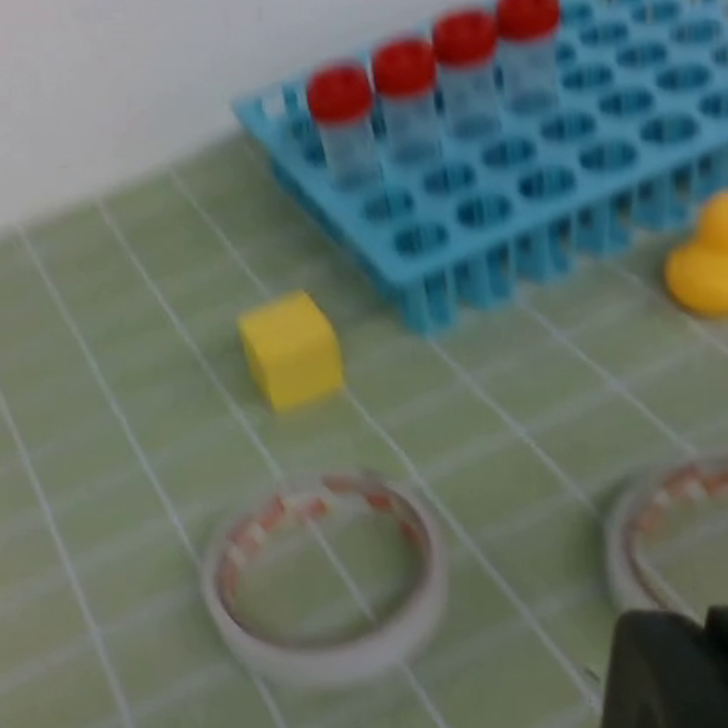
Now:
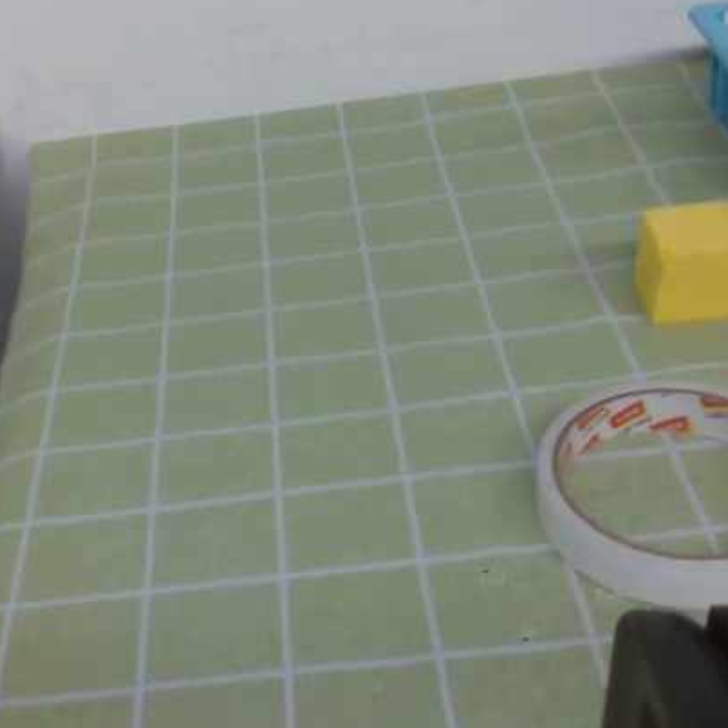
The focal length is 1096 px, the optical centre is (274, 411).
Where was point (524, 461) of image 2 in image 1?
[196, 586]
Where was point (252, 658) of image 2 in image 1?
out of view
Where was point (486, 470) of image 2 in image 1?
[166, 603]
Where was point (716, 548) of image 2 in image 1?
[370, 615]
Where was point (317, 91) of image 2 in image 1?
out of view
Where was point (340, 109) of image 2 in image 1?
out of view
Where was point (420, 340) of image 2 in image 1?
[77, 487]
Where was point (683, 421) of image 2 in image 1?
[320, 504]
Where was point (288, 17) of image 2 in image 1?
out of view
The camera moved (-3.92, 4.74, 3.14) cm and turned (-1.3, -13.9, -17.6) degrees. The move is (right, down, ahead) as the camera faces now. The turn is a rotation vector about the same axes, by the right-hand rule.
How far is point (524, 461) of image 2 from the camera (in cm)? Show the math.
In image 1: (196, 586)
Lens distortion: small
With the camera's turn undone = (196, 586) rotated by (1.3, 13.9, 17.6) degrees = (413, 571)
Shift in x = 413 − 524 = -111 px
Pixels from centre = 413 − 274 = 139 px
Depth = (focal length × move right − pixels from centre × move ahead) ÷ shift = (1096 × (-3.92) − 139 × 3.14) ÷ (-111) = (-4296.32 − 436.46) ÷ (-111) = -4732.78 ÷ (-111) = 42.6 cm
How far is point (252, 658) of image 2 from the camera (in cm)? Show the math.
In image 1: out of view, so can't triangulate
Depth by eye ≈ 37.7 cm
